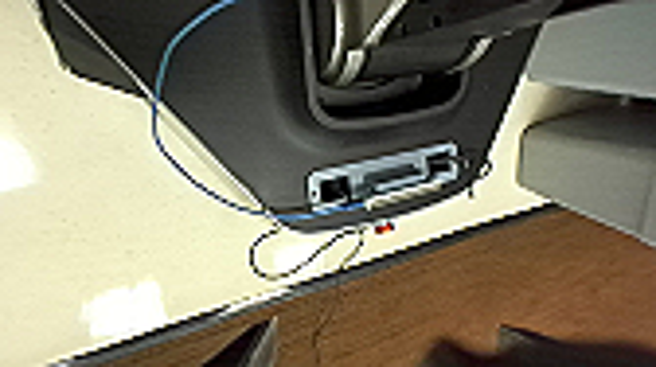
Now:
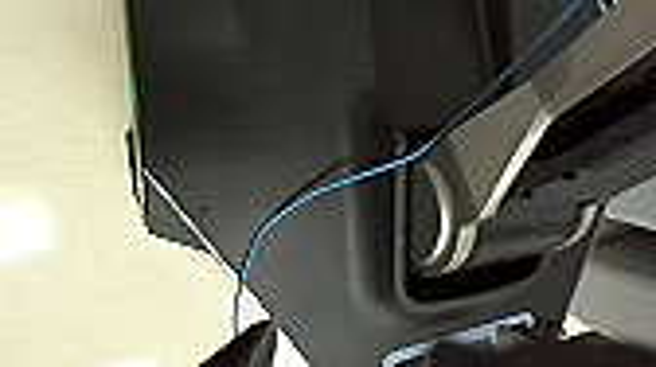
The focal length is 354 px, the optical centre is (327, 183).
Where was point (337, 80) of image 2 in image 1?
out of view
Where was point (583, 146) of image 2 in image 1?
out of view
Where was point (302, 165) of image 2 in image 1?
out of view
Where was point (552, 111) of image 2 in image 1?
out of view
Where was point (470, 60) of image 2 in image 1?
out of view
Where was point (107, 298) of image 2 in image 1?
[67, 171]
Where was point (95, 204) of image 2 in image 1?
[33, 75]
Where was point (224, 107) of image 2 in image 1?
out of view
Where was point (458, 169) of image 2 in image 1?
out of view
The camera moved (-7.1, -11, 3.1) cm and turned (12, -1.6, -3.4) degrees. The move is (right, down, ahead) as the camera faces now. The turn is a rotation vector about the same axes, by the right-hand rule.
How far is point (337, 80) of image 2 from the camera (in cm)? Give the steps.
Match in image 1: out of view, so can't triangulate
Depth: about 34.1 cm
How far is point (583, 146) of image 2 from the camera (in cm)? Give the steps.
Match in image 1: out of view, so can't triangulate
Depth: about 21.7 cm
